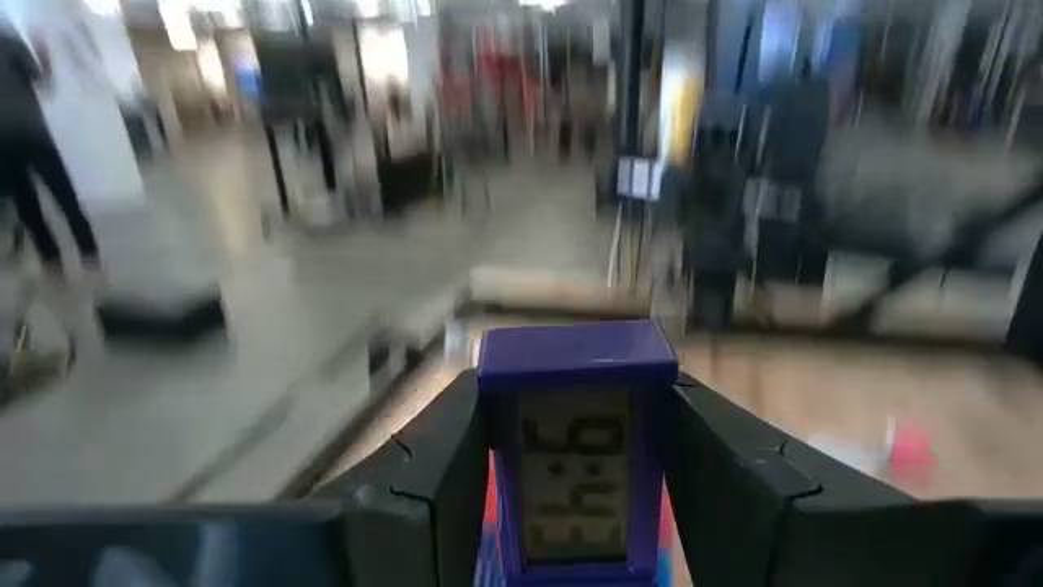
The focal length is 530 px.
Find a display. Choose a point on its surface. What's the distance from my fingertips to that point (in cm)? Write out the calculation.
Where the fingertips would meet: pixel (575, 390), depth ≈ 11.0 cm
Display: pixel (574, 424), depth ≈ 9.4 cm
Forward = object depth - fingertip depth = 9.4 - 11.0 = -1.6 cm
Right of the fingertips ≈ -0.2 cm
Down from the fingertips ≈ 0.3 cm
Distance = √(forward² + right² + down²) = √((-1.6)² + (-0.2)² + 0.3²) = 1.6 cm
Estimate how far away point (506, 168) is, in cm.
413.7
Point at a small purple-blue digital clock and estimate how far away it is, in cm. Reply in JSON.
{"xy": [577, 380], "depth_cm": 9.0}
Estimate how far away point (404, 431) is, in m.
0.076
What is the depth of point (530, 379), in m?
0.090
